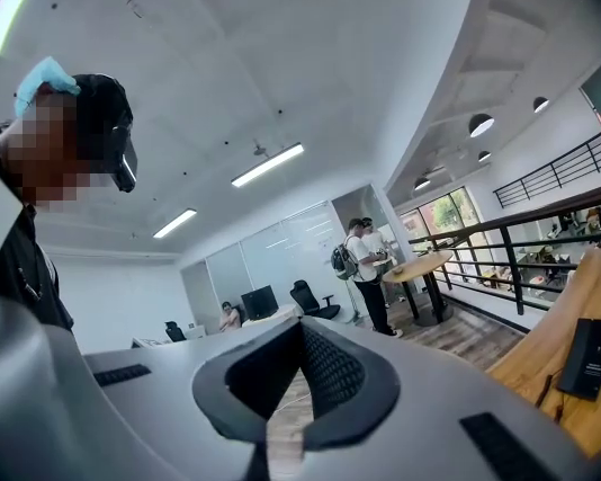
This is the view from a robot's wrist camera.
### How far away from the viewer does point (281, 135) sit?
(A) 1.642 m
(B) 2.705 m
B

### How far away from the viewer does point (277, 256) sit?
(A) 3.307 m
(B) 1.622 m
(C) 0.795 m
A

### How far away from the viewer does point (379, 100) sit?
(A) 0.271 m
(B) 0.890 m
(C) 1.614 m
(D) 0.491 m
C

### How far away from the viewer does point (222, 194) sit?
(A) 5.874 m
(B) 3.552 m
B

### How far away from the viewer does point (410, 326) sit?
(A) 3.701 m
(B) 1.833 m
B

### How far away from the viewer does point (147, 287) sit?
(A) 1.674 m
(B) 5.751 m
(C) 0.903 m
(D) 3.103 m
D

